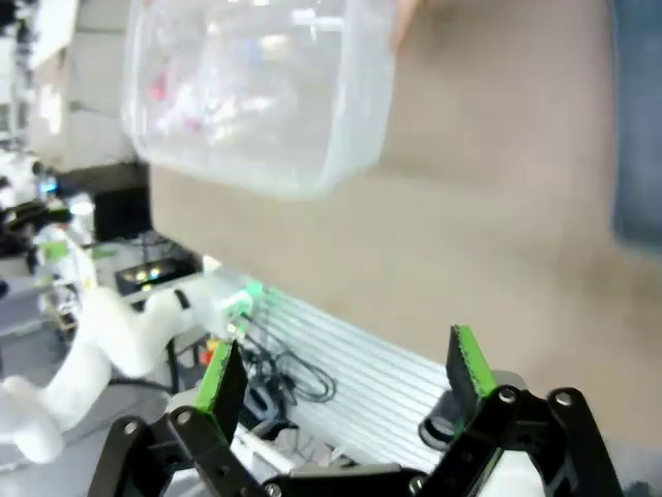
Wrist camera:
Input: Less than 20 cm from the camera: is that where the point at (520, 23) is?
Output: nope
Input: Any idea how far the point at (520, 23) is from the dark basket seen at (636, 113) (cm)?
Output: 16.8 cm
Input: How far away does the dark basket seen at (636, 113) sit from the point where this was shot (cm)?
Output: 28.8 cm
